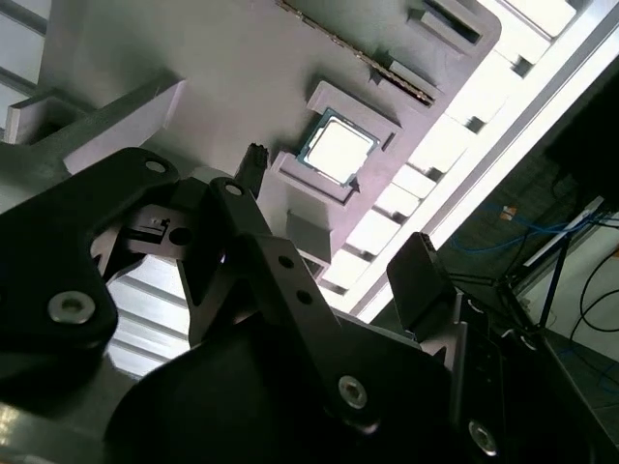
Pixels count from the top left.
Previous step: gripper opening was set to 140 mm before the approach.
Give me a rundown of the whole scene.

Black gripper fingers with metal screws fill the lower part of the view, over a grey fixture. A square chip with a shiny, overexposed lid sits between raised holders on the fixture, with a thin board standing on edge nearby. Off to the right are a bright metal rail and a darker area with blue and black cables.

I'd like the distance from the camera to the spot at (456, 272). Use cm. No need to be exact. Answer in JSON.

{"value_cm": 138}

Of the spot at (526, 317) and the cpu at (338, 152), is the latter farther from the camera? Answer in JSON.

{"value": false}

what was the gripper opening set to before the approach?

140 mm

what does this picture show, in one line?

A wrist-camera view of a black gripper above a grey fixture holding a square computer chip.

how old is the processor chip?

Can't tell from the photo.

